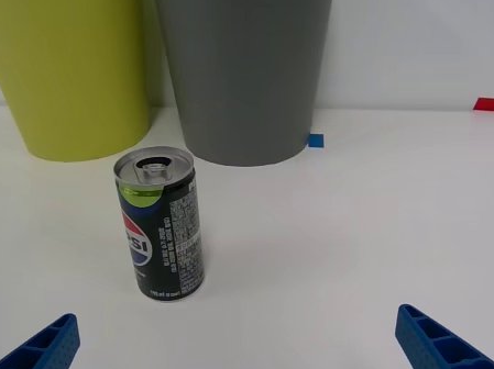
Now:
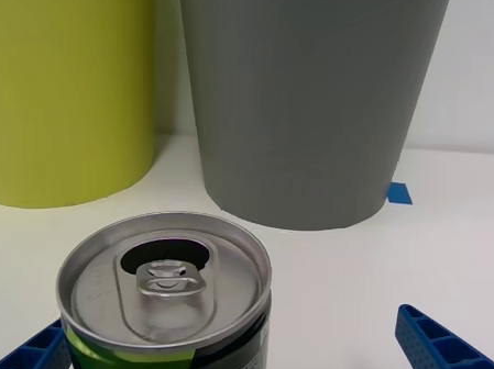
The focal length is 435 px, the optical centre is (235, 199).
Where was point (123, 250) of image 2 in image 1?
[137, 161]
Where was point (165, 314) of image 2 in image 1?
[153, 178]
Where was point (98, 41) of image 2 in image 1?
[109, 50]
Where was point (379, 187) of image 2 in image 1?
[296, 136]
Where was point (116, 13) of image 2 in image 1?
[119, 32]
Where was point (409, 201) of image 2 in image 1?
[322, 145]
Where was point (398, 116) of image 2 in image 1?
[302, 90]
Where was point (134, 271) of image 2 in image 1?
[141, 167]
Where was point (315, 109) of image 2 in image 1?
[244, 89]
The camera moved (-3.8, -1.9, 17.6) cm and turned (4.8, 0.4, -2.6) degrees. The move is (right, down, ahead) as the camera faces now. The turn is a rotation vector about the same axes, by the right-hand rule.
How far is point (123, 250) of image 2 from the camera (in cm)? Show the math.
Same point in image 1: (137, 161)
Lens distortion: small
Without the rotation = (137, 161) rotated by (-4.8, -0.4, 2.6) degrees = (135, 193)
Parallax in y = 193 − 250 = -57 px
Pixels from centre = 193 − 199 = -6 px
Depth = (focal length × move down − pixels from centre × move ahead) / parallax = (435 × (-1.9) − (-6) × 17.6) / (-57) = (-826.5 − (-105.6)) / (-57) = -720.9 / (-57) = 12.6 cm
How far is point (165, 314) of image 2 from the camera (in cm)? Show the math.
Same point in image 1: (153, 178)
Lens distortion: small
Without the rotation = (153, 178) rotated by (-4.8, -0.4, 2.6) degrees = (150, 211)
Parallax in y = 211 − 314 = -103 px
Pixels from centre = 211 − 199 = 12 px
Depth = (focal length × move down − pixels from centre × move ahead) / parallax = (435 × (-1.9) − 12 × 17.6) / (-103) = (-826.5 − 211.2) / (-103) = -1037.7 / (-103) = 10.1 cm
